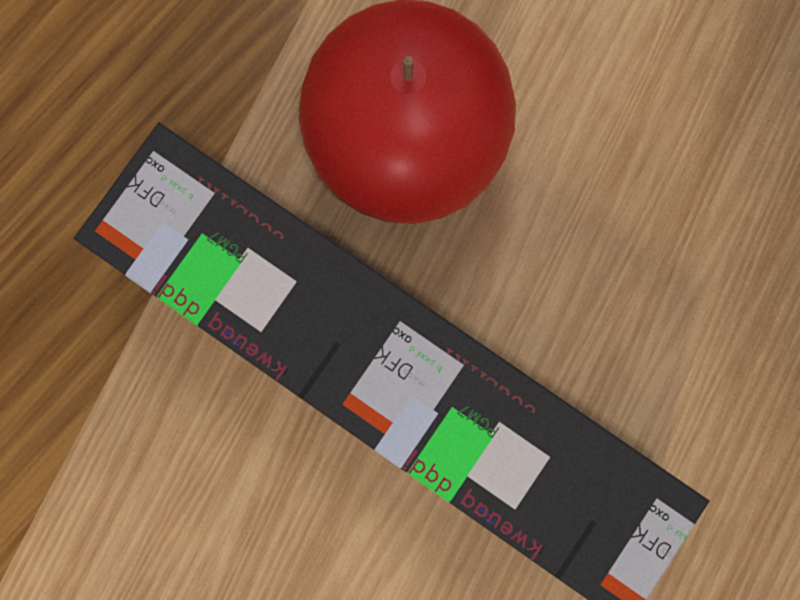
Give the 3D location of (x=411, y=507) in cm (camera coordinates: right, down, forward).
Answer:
(0.4, 7.3, 24.2)

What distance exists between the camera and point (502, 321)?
0.246 m

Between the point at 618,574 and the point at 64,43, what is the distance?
26.3 cm

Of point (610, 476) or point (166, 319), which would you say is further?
point (166, 319)

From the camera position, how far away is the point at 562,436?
205 millimetres

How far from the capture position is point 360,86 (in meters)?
0.190

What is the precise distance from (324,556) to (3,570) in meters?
0.112

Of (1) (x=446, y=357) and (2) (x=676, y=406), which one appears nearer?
(1) (x=446, y=357)

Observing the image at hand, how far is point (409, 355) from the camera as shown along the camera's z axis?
0.207 meters

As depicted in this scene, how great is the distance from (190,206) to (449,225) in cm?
9.1

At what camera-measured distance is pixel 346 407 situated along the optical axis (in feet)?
0.675

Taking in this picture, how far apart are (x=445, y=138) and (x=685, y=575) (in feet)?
0.565

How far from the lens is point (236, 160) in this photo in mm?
251

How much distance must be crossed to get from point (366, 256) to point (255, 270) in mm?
51

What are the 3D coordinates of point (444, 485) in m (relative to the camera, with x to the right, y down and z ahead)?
(0.013, 0.055, 0.204)

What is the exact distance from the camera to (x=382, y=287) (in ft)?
0.684

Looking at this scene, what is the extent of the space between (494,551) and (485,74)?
159mm

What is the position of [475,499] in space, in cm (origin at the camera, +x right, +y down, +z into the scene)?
(2.2, 5.9, 20.4)

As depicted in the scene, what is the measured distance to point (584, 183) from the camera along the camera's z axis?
0.250 metres

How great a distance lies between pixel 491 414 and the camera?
206 millimetres
